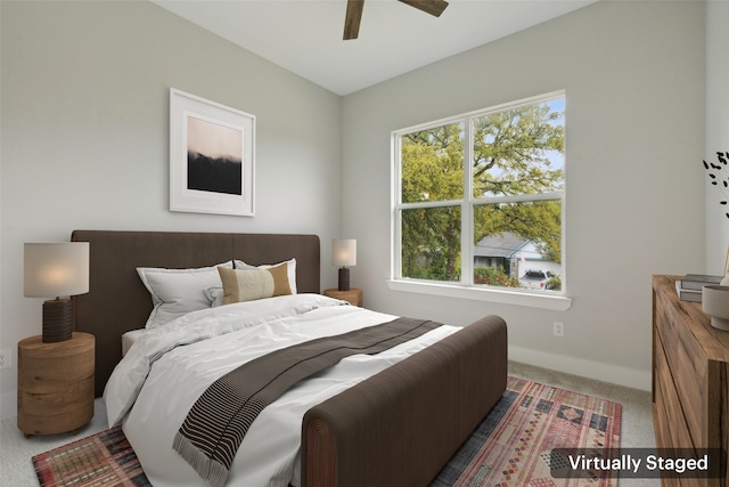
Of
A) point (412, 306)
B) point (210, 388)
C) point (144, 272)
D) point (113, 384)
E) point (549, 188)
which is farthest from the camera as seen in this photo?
point (412, 306)

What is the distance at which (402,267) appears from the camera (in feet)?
13.3

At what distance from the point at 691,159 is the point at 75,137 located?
423 centimetres

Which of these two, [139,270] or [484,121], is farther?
[484,121]

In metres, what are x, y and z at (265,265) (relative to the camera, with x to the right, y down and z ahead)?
(-0.95, 0.21, 3.33)

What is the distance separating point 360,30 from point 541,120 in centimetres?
180

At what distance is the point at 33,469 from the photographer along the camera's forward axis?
1655mm

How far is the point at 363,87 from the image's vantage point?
421 cm

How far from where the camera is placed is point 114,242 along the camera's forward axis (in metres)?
2.44

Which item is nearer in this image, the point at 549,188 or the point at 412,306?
the point at 549,188

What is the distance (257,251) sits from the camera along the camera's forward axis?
3312mm

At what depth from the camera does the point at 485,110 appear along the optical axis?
3332 mm

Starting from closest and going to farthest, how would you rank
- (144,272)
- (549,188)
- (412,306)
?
(144,272) < (549,188) < (412,306)

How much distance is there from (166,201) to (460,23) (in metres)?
2.90

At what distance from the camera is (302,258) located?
3732mm

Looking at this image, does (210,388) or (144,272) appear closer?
(210,388)

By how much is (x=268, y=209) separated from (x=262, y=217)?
112 mm

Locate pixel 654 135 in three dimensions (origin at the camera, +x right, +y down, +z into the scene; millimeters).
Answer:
(2096, -782, 2510)

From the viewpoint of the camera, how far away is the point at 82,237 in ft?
7.52

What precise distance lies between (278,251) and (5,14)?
7.91 ft

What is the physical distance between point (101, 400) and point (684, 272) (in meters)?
4.13

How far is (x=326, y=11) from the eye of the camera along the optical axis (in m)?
2.84

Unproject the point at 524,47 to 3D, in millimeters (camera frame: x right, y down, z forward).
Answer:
(1423, -1743, 3088)
